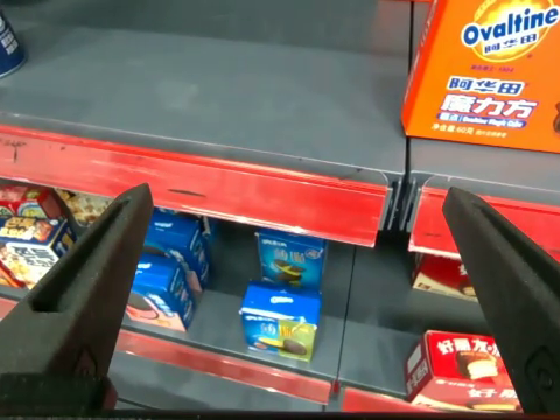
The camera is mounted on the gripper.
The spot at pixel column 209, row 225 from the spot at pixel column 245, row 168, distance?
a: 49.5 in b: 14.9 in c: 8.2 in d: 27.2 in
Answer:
b
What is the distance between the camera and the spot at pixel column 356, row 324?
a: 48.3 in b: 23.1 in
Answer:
b
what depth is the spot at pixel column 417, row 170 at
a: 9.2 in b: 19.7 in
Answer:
a
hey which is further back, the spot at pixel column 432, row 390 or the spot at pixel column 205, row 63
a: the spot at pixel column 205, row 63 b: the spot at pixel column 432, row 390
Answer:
b
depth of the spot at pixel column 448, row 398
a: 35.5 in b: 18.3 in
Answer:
b
